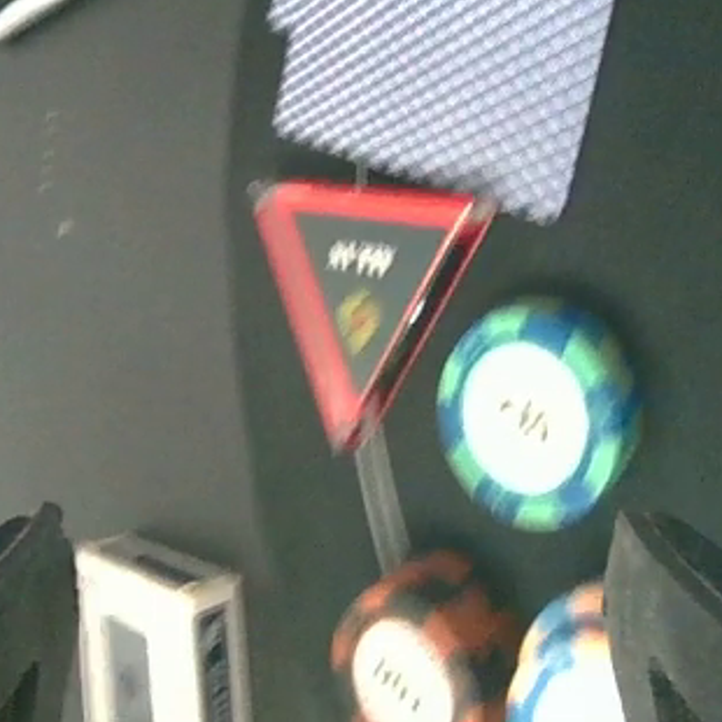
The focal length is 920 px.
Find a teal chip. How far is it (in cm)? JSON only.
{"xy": [539, 408], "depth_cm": 17.1}
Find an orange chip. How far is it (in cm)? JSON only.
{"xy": [413, 662], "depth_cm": 19.0}
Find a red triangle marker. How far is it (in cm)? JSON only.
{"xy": [359, 289], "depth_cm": 21.0}
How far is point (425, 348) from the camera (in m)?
0.204
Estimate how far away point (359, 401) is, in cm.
21.2
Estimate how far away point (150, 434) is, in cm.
29.7
